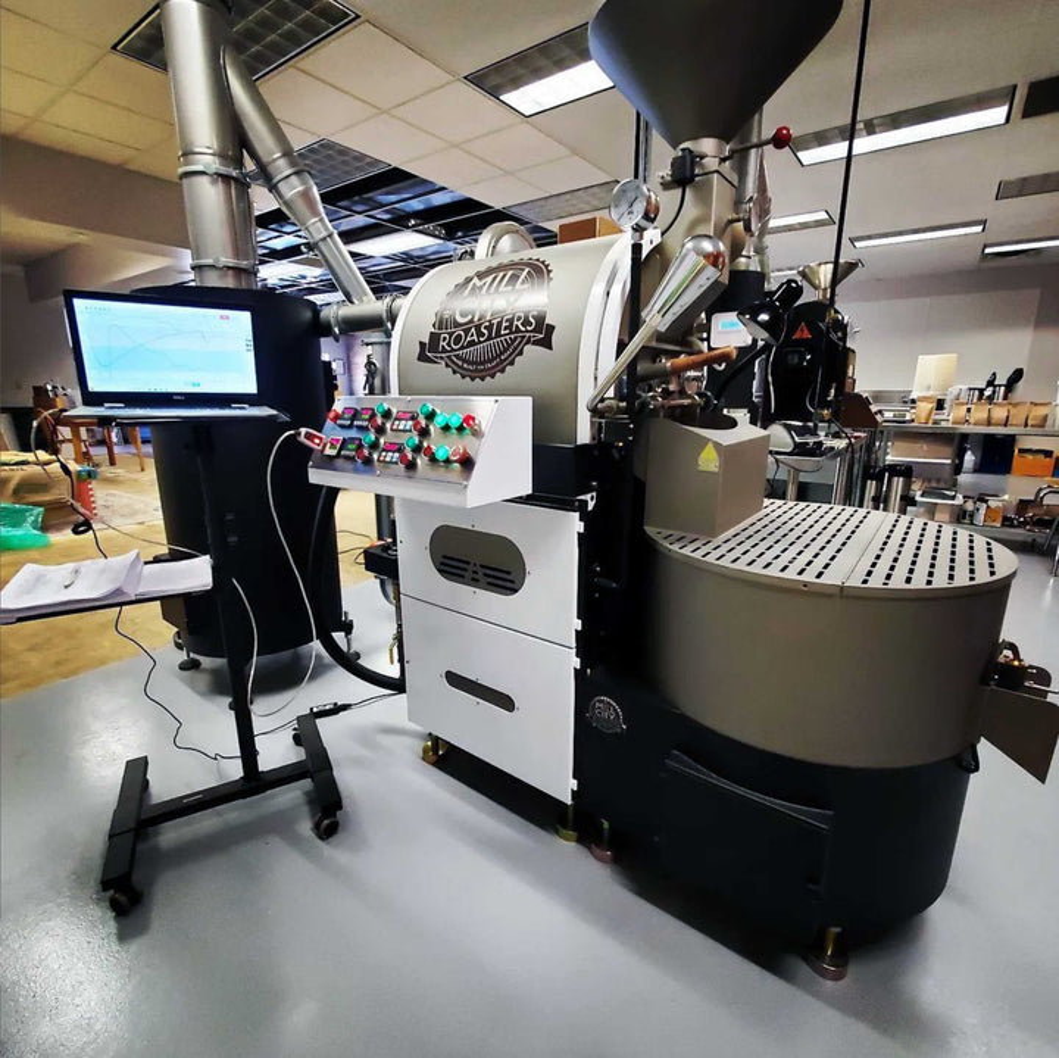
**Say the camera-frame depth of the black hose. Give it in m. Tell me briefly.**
About 1.83 meters from the camera.

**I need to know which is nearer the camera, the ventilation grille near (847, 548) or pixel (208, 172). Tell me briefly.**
That's the ventilation grille near (847, 548).

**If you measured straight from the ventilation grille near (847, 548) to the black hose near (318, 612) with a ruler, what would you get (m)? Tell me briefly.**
About 1.32 meters apart.

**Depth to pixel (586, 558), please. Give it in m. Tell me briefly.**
Looks like 1.37 meters.

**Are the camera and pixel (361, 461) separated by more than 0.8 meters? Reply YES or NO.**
YES

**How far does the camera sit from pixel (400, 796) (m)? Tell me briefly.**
That's 1.72 meters.

